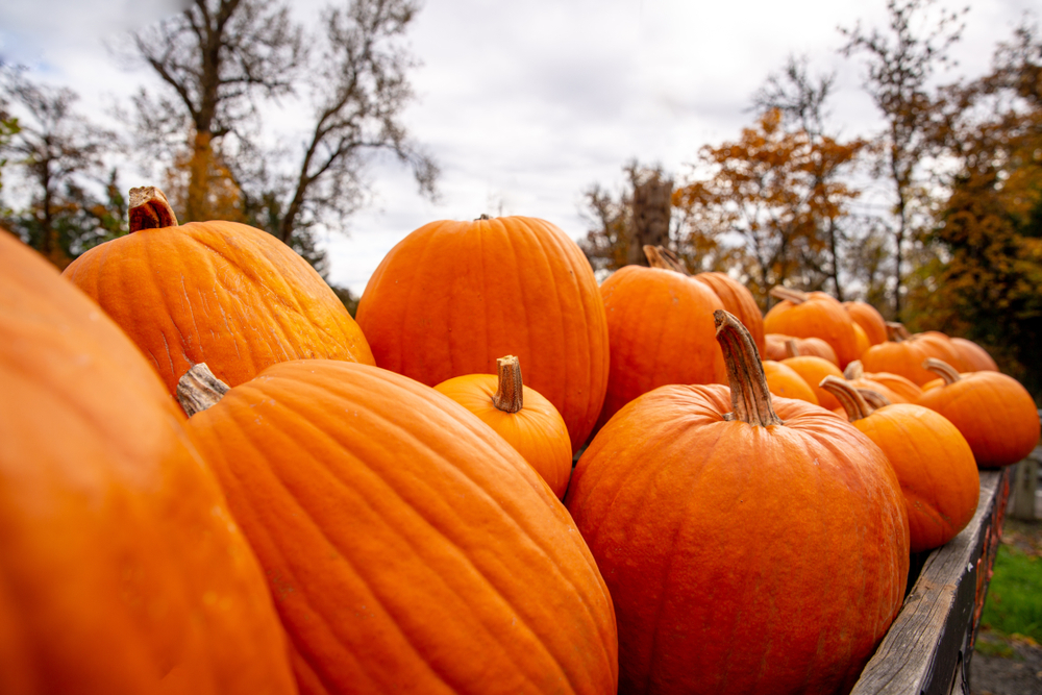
the dried pumpkin stem at pixel (744, 373) depth value: 52.6 centimetres
sensor-to-point (48, 577) distance: 19.5 centimetres
the dried pumpkin stem at pixel (744, 373) to point (437, 510) dist: 30.8 centimetres
point (941, 506) depth estimate: 71.4 centimetres
point (423, 325) distance from lens: 63.3 centimetres
straight-line distance point (48, 577) to point (423, 325): 45.0 centimetres
